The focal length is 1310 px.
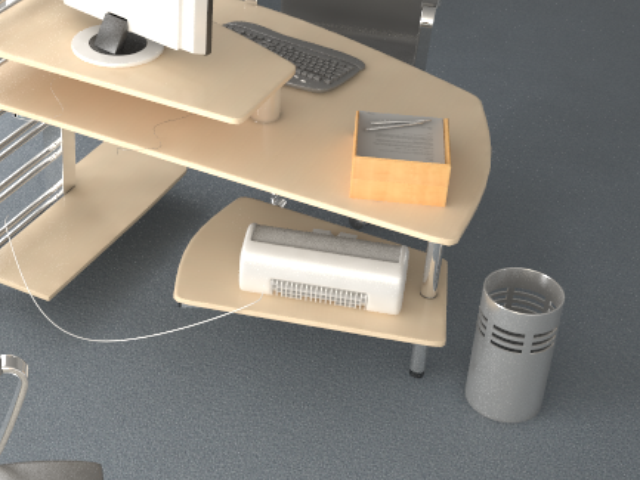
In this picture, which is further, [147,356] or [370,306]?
[147,356]

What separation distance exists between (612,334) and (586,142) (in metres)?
1.15

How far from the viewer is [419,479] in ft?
11.3

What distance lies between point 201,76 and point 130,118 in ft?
0.81

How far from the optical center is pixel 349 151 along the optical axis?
3347 mm

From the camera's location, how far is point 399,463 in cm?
349

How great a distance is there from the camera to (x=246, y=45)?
3.45m

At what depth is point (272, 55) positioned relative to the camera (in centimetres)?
341

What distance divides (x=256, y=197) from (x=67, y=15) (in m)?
1.17

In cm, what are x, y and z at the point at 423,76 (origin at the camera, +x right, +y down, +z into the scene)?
(29, -46, 372)

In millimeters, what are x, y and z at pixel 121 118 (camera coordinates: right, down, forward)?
(-518, -318, 3399)

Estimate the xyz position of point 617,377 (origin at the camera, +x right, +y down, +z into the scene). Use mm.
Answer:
(830, 384, 3860)

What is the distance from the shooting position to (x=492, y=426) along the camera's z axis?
12.0 ft

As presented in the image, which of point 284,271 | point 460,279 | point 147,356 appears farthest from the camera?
point 460,279

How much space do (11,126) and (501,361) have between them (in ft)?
7.04

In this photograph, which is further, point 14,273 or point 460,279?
point 460,279

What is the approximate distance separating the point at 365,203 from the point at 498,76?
93.4 inches

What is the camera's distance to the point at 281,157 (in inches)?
130

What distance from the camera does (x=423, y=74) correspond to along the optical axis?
373 centimetres

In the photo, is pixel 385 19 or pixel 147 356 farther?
pixel 385 19

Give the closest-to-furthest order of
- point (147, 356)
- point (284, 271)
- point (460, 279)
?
point (284, 271)
point (147, 356)
point (460, 279)

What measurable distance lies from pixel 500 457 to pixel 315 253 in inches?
28.2

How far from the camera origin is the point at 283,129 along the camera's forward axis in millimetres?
3414
